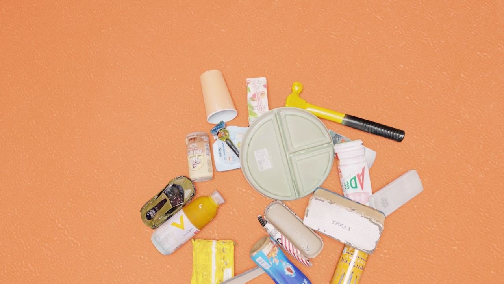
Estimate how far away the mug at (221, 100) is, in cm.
92.2
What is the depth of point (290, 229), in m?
0.80
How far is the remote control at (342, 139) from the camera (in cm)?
89.6
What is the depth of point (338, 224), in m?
0.78
